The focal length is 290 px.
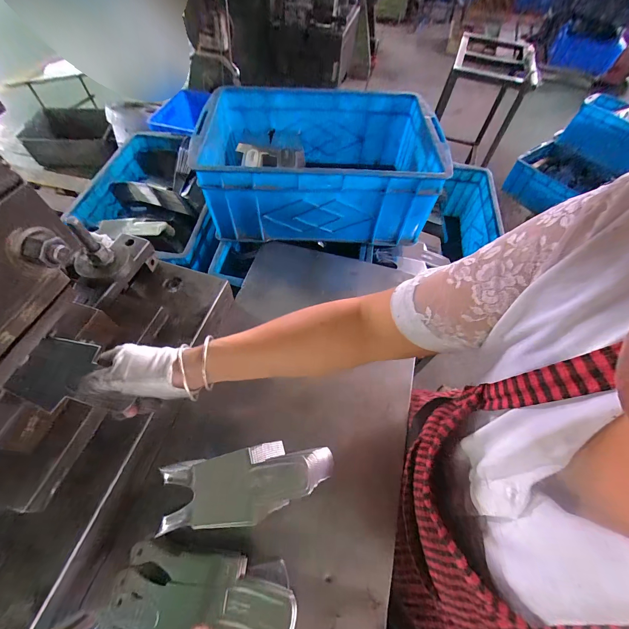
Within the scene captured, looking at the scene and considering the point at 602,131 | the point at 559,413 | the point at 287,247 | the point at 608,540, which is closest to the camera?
the point at 608,540

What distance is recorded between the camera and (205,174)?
48.9 centimetres

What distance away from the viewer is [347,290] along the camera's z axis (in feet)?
1.916

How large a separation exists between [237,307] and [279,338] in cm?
26.3

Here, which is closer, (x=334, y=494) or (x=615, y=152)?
(x=334, y=494)

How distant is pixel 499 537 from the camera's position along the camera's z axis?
0.689 feet

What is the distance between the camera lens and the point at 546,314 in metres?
0.188

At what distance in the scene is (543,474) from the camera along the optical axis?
0.191 meters

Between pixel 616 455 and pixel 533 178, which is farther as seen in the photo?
pixel 533 178

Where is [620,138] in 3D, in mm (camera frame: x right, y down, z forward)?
(1319, -759, 1238)

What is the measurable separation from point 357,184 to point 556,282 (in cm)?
38.8

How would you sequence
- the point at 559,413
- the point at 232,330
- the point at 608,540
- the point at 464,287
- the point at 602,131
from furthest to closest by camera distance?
1. the point at 602,131
2. the point at 232,330
3. the point at 464,287
4. the point at 559,413
5. the point at 608,540

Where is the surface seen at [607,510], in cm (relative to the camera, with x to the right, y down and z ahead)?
(16.6, 11.1, 16.3)

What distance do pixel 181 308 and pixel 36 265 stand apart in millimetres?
212

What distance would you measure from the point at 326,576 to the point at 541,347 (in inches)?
14.64

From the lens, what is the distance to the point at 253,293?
556 mm

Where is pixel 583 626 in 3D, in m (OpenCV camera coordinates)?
(0.144, 0.166, 0.153)

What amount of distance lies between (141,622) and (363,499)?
27.7cm

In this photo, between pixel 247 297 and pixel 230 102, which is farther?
pixel 230 102

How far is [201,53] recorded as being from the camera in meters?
1.249

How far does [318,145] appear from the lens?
721 mm

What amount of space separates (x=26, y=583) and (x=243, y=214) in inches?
21.93

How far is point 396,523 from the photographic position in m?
0.395
